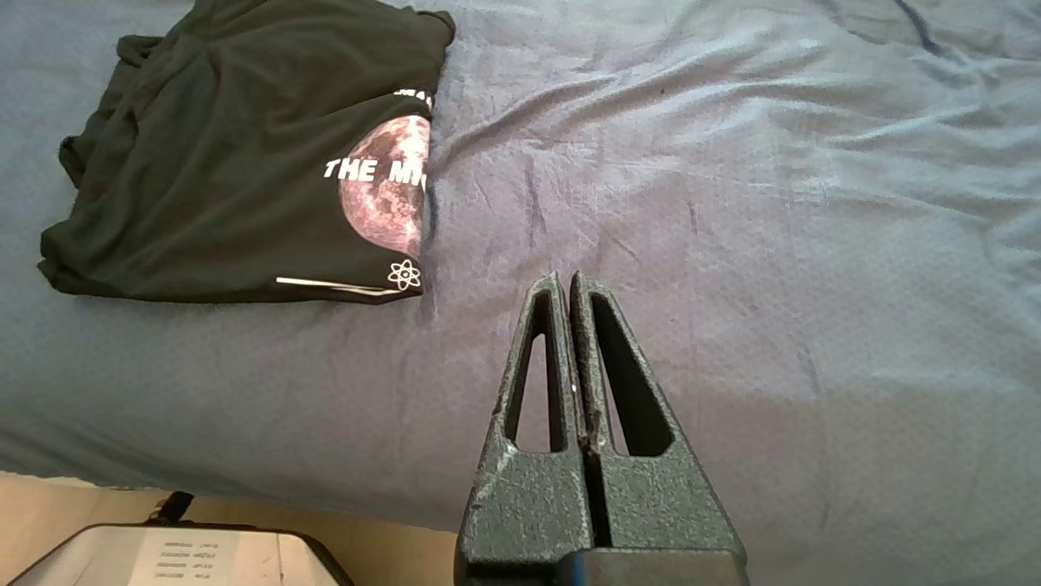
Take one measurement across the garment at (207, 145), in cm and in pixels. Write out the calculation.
Physical span ≈ 26.2 cm
Edges: (80, 134), (426, 164)
Span in pixels = √((426 - 80)² + (164 - 134)²) = 347 px
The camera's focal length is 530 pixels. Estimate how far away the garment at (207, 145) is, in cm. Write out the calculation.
Depth = focal length × physical span / span in pixels = 530 × 26.2 / 347 = 40.0 cm
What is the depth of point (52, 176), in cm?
39.2
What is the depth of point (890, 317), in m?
0.327
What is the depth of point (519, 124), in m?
0.425
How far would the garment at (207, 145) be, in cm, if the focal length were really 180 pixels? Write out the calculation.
Depth = focal length × physical span / span in pixels = 180 × 26.2 / 347 = 13.6 cm
